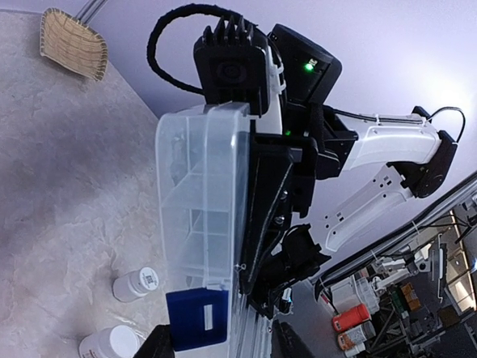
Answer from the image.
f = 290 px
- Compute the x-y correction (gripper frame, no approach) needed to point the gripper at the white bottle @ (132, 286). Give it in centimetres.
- Left by 8.8 centimeters and down by 11.5 centimeters.
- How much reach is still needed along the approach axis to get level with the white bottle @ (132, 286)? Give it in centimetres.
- About 14.0 centimeters.
